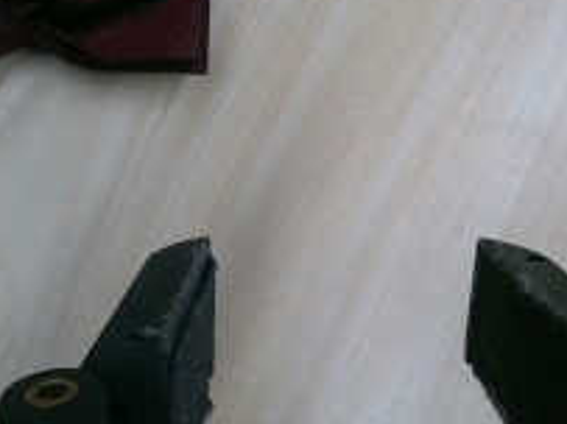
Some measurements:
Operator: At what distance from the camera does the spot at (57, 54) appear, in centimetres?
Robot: 17.6 cm or so.
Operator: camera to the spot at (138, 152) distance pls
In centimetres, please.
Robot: Its depth is about 18.6 cm.
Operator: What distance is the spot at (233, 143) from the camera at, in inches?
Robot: Looks like 7.4 in.
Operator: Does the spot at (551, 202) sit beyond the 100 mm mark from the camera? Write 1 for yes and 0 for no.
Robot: 1
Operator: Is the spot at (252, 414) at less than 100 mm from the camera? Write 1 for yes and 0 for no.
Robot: 0
